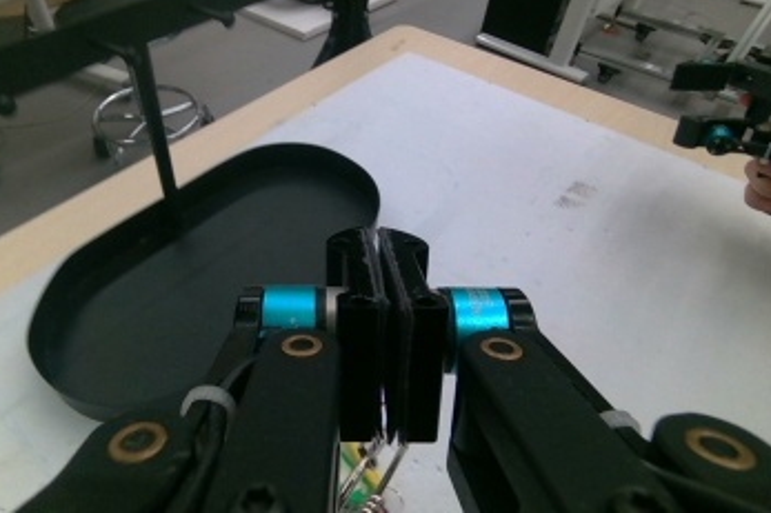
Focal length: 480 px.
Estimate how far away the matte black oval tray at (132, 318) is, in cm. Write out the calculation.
True size ≈ 29.9 cm
Opposite edges: (45, 377), (358, 168)
Size in the image = √((358 − 45)² + (377 − 168)²) = 376 px
Distance = focal length × true size ÷ size in the image = 480 × 29.9 ÷ 376 = 38.2 cm
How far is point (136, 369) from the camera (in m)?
0.324
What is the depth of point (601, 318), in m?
0.373
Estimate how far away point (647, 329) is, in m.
0.368
